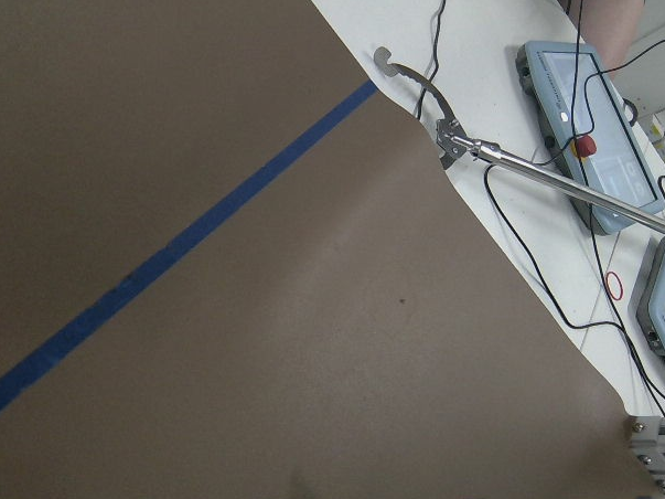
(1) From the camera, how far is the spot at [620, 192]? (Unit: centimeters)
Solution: About 74.3 cm from the camera.
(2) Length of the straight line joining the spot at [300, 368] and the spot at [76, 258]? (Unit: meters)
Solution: Estimated: 0.126 m.
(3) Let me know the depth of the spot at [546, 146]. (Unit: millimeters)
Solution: Roughly 717 mm from the viewpoint.
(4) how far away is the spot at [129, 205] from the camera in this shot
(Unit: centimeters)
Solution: About 25.4 cm from the camera.
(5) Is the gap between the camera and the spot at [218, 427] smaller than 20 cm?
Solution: no
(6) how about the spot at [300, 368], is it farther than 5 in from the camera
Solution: yes
